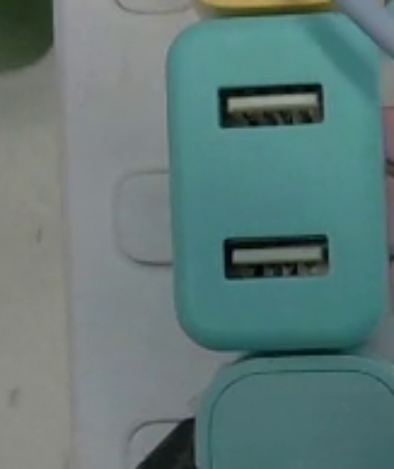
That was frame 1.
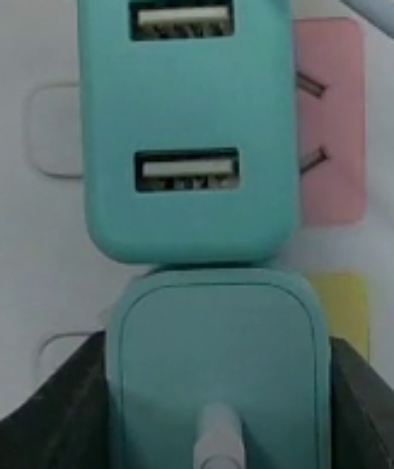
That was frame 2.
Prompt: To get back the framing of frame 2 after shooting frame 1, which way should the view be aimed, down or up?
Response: down

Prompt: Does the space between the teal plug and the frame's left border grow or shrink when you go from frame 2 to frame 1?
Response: grow

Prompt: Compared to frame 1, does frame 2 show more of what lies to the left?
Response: no

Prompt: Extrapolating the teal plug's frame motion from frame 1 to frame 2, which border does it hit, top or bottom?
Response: top

